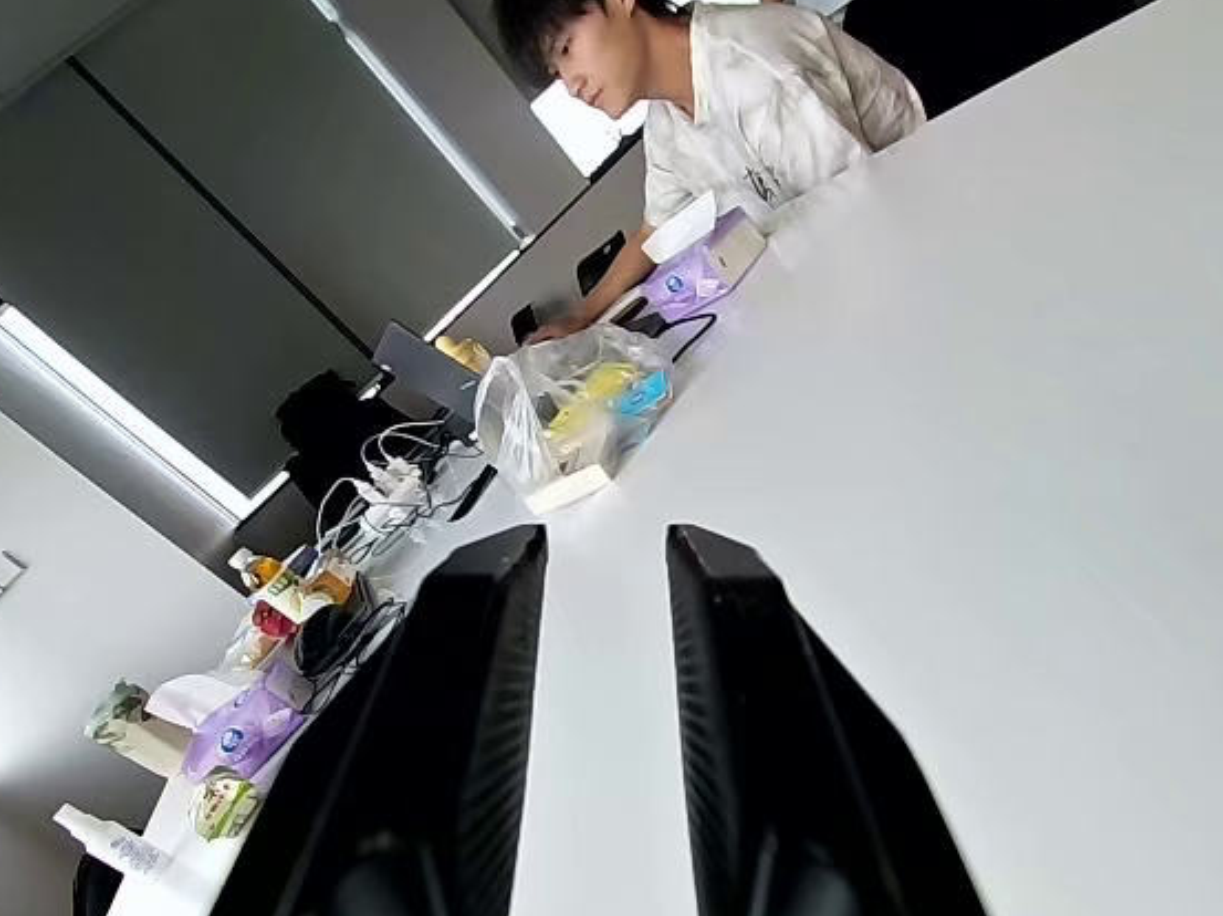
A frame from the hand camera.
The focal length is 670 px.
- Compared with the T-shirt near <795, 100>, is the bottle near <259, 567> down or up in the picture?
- down
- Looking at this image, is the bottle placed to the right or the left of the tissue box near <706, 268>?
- left
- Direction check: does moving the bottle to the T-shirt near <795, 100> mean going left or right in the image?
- right
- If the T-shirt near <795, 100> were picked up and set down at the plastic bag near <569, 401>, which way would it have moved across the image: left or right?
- left
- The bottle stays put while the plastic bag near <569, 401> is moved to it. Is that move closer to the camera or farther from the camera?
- farther
